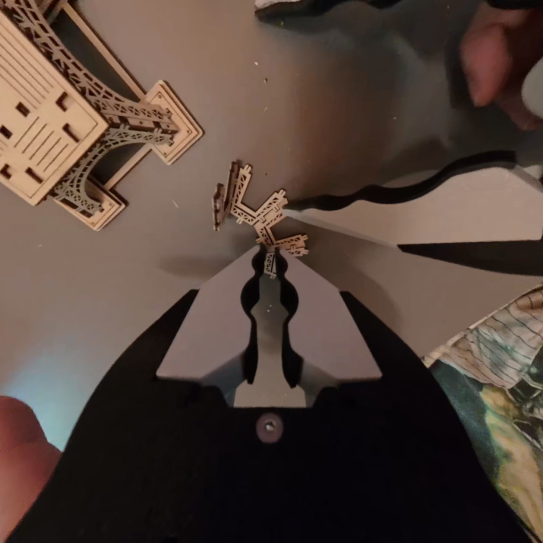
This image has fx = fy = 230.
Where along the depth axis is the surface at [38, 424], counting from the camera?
about 3.4in
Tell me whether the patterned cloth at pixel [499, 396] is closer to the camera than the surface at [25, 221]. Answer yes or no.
no
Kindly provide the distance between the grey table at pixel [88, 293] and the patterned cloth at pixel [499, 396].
about 15.2in
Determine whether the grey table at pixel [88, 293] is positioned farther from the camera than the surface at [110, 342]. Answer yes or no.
no
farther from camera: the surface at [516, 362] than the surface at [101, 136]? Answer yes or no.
yes
